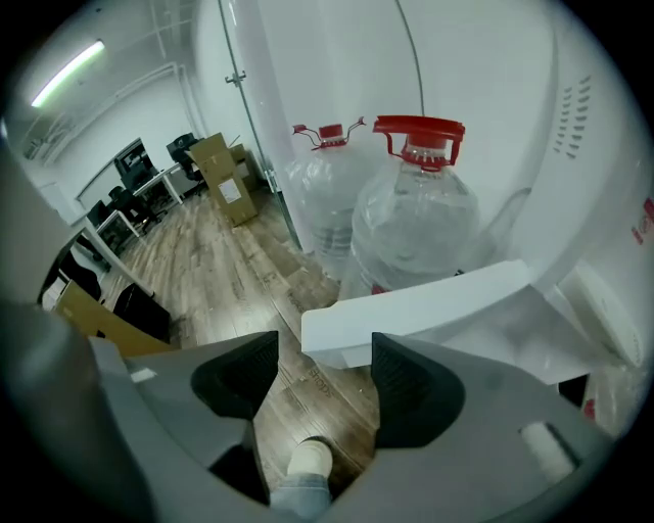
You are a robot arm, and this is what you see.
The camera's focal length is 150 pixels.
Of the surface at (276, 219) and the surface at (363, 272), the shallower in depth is the surface at (363, 272).
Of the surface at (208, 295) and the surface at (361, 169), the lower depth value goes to the surface at (361, 169).
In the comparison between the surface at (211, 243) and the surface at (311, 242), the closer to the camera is the surface at (311, 242).
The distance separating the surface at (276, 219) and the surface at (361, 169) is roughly 845 mm.
